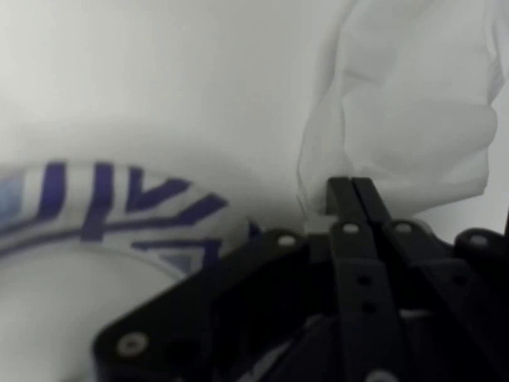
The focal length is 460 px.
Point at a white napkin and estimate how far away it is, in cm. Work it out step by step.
Position in the image: (402, 120)
Edges: (336, 55), (497, 93)
Size in the image = √((497 - 336)² + (93 - 55)²) = 165 px
Real size ≈ 6.8 cm
Depth = focal length · real size / size in the image = 460 · 6.8 / 165 = 19.0 cm
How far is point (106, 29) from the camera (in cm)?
14.9
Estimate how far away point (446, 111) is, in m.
0.179
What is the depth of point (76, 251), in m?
0.140
